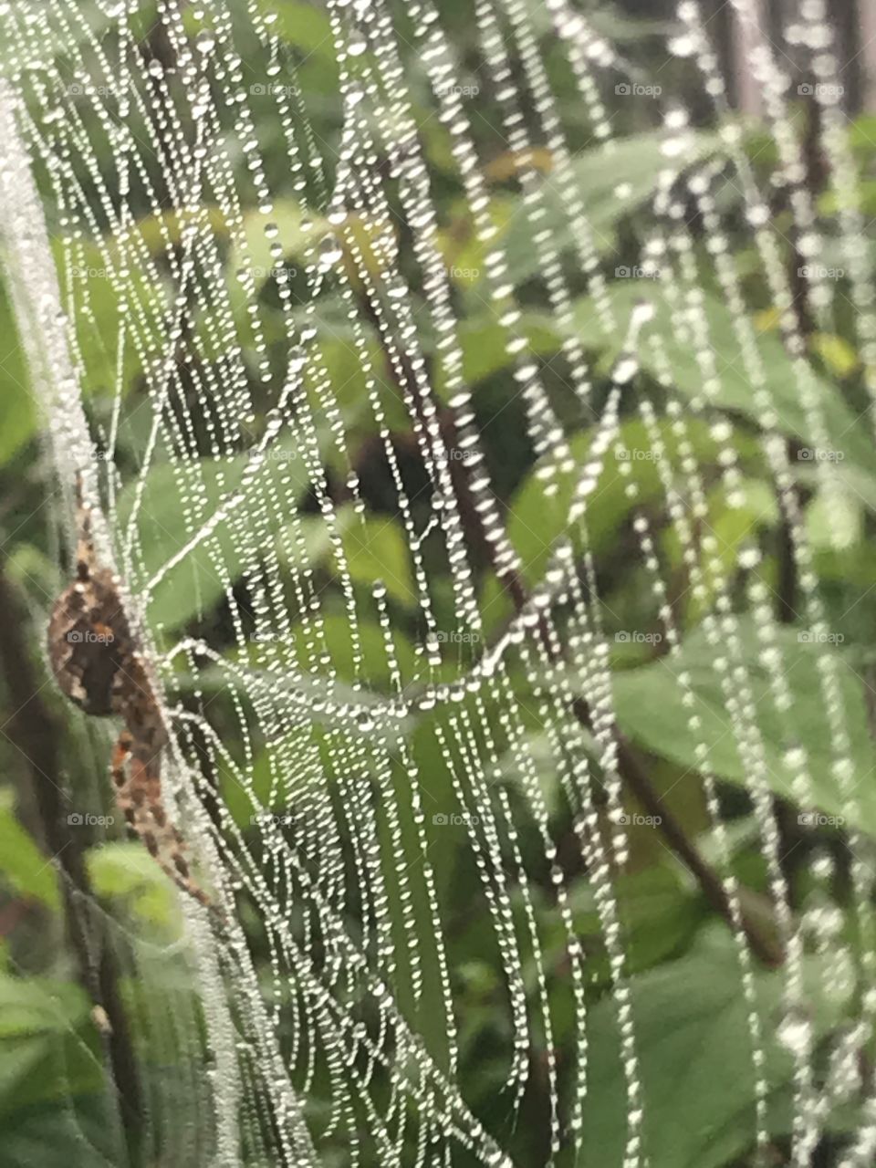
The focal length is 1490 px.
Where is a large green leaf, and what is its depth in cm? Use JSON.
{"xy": [606, 496], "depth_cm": 18.6}
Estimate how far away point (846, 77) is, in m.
0.18
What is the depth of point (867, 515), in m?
0.18
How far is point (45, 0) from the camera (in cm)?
19.4
